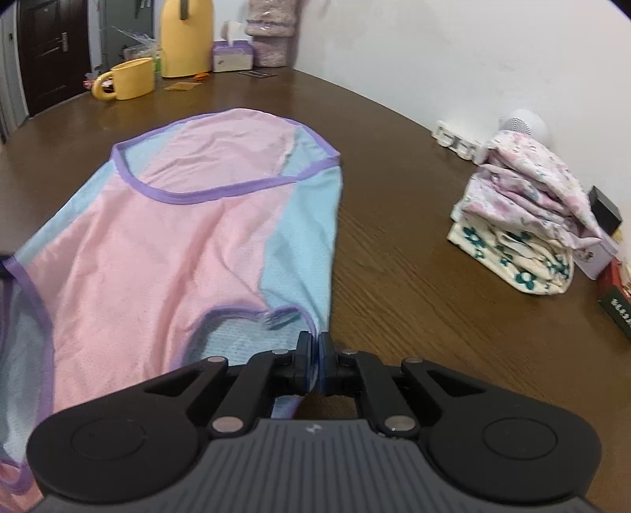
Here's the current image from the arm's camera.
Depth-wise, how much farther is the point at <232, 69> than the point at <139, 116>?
20.7 centimetres.

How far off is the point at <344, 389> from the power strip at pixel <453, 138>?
47.0 centimetres.

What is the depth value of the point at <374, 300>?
21.3 centimetres.

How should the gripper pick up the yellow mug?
Gently, by its handle or rim, keeping it upright.

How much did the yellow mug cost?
Can't tell from the photo.

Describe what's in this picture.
A black gripper holds the edge of a pink and light blue garment with purple trim on a brown table, with folded cloths, a yellow mug and other items further back.

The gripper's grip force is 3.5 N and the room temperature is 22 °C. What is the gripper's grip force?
3.5 N

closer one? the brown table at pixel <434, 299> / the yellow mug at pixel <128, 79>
The brown table.

